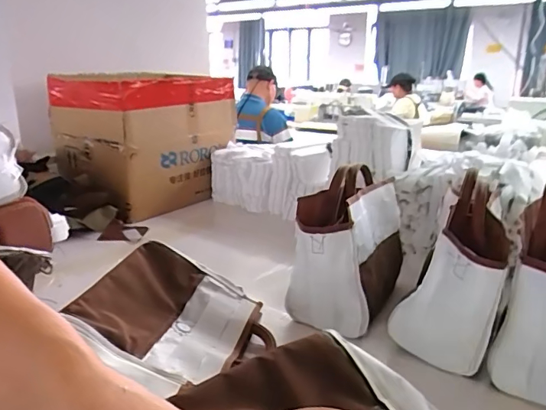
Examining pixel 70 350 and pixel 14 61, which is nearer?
pixel 70 350

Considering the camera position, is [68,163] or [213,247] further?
[68,163]

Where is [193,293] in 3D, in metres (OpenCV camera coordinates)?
(-0.116, 0.128, 0.662)

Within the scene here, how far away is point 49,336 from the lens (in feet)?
0.74

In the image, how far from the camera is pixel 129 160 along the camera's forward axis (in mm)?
1059

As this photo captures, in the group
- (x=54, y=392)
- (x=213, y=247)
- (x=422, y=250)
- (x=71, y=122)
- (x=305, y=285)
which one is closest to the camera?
(x=54, y=392)

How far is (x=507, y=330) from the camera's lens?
535 mm

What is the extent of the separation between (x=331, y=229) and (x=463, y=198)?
0.18 metres

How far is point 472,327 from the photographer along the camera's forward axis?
56.0 centimetres

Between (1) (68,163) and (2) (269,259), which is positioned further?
(1) (68,163)

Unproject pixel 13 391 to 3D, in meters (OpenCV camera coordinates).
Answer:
(-0.127, 0.091, 0.224)

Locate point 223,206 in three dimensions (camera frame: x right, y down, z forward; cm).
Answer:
(-13.7, 0.3, 126.9)

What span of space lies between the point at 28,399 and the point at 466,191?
55.7 cm

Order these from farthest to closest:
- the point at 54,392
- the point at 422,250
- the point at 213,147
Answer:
the point at 213,147 → the point at 422,250 → the point at 54,392

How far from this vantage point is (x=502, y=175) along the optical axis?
833 mm

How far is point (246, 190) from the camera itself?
1210mm

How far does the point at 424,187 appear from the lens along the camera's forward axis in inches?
34.71

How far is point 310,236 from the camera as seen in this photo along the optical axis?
629 mm

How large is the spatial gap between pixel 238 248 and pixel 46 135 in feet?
1.99

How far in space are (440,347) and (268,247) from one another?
48.5cm

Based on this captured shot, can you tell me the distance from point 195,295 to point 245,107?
5.418 ft

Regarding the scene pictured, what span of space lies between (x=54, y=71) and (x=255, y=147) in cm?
54.1

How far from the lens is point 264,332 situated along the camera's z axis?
651mm
